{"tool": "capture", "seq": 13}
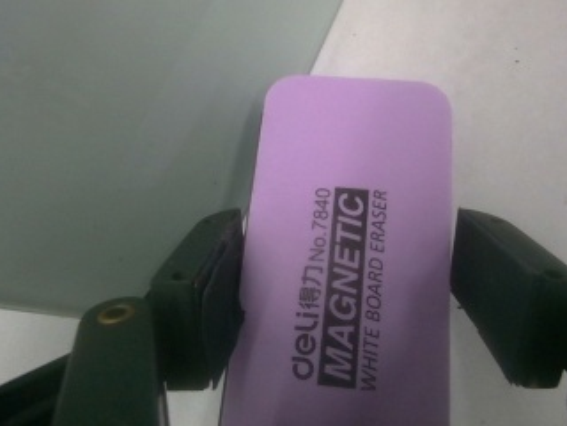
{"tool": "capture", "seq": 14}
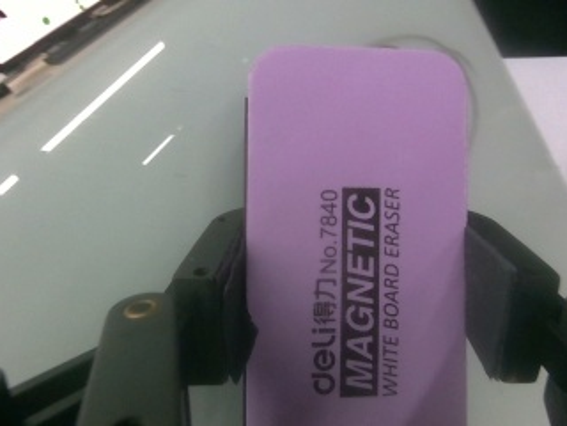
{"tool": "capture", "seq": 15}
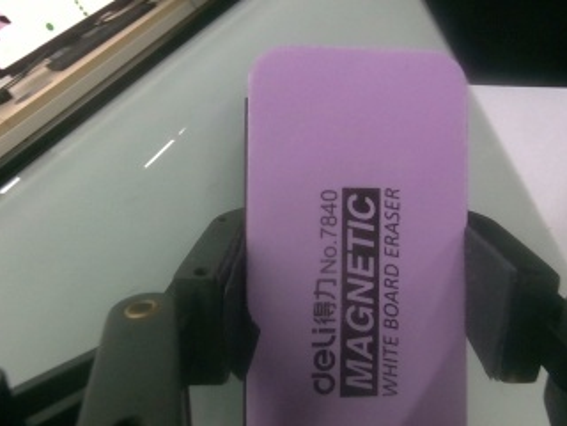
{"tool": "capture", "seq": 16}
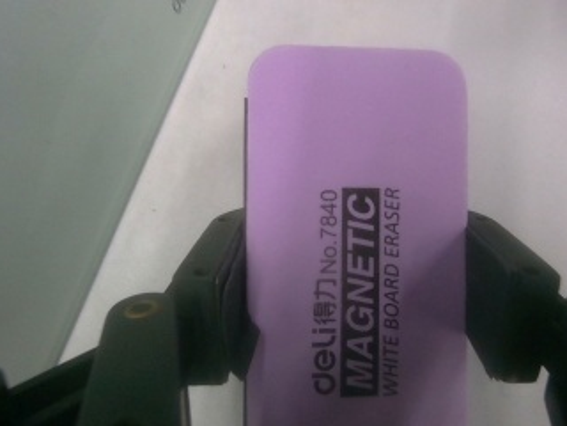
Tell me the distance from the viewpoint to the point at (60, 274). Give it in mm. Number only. 115
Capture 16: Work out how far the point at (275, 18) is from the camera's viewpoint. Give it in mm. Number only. 151
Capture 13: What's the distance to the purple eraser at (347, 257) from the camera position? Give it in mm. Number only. 79
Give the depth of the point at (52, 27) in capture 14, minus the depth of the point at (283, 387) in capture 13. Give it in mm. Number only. 1409
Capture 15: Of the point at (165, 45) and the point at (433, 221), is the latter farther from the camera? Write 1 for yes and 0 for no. 0
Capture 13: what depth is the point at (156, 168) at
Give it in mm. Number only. 92
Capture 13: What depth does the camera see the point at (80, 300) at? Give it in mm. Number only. 86
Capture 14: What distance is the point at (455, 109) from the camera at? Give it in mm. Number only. 84
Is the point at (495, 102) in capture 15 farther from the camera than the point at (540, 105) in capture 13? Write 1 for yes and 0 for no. 1
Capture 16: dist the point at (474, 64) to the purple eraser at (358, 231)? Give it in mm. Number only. 107
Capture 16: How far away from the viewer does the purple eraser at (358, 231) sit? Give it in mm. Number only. 82
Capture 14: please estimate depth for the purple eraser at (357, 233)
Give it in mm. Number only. 83
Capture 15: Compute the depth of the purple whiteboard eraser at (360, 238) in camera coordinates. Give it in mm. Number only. 84
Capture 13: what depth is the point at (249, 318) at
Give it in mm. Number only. 79
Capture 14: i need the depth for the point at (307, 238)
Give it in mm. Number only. 83
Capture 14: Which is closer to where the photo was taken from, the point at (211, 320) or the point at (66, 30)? point at (211, 320)
